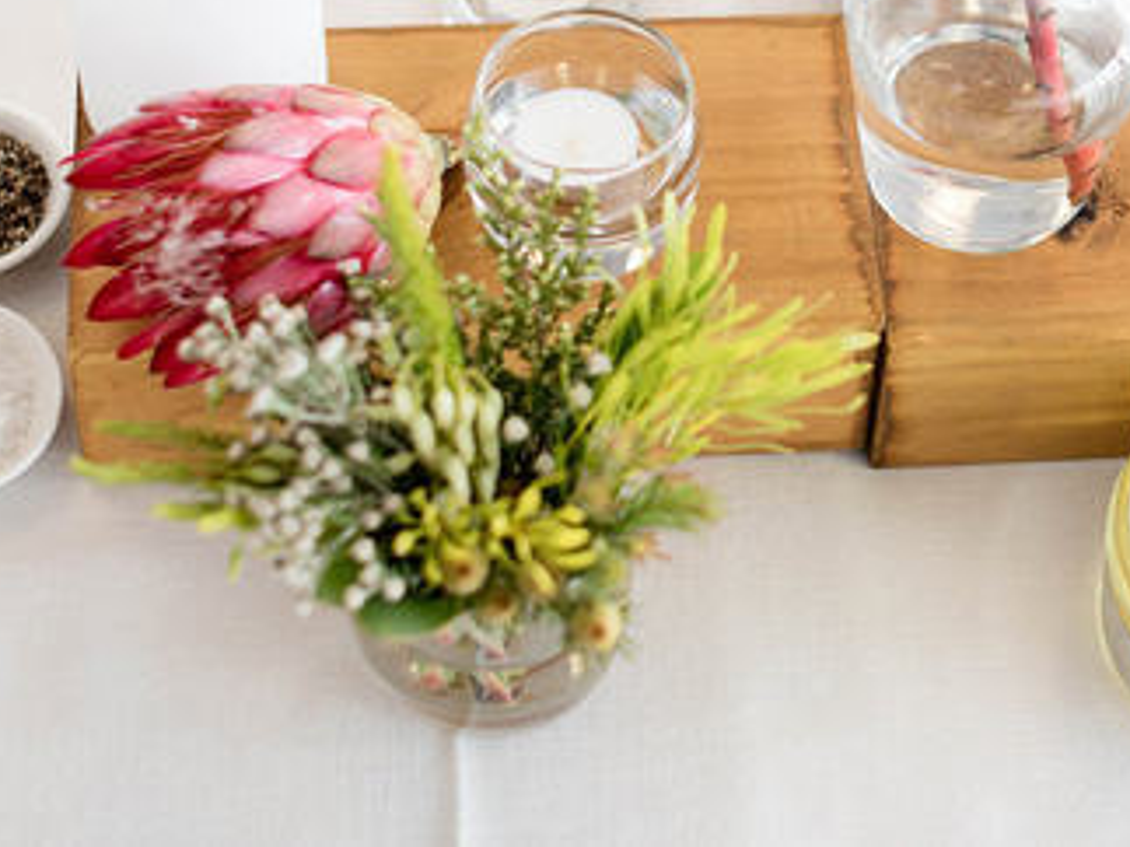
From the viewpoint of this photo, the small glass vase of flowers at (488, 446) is 746 mm away.
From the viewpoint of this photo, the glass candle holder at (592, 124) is 894 mm away.
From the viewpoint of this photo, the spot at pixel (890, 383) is 889 mm away.
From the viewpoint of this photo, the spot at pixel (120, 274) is 839 mm away.
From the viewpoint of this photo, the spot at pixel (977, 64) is 868 mm away.
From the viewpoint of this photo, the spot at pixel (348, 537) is 742 mm away.
